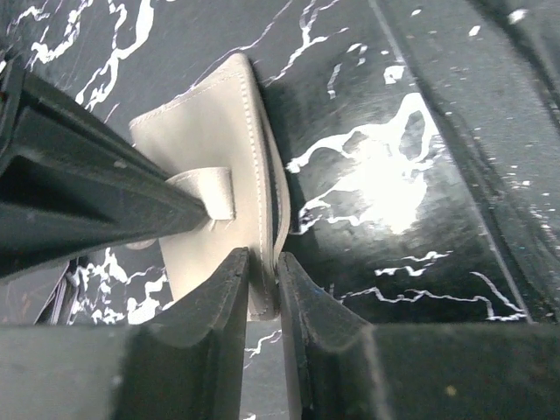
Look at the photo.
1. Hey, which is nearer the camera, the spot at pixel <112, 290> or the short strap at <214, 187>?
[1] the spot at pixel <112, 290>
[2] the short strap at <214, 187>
2
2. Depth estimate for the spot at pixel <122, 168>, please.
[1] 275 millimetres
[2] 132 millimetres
2
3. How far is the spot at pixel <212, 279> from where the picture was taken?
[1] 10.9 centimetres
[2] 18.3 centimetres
1
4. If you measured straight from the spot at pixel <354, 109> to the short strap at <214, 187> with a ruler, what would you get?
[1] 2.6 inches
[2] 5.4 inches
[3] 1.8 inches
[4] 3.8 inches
1
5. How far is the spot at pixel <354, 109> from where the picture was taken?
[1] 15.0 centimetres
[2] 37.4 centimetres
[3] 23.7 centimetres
1
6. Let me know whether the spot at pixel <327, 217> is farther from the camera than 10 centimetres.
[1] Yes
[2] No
1
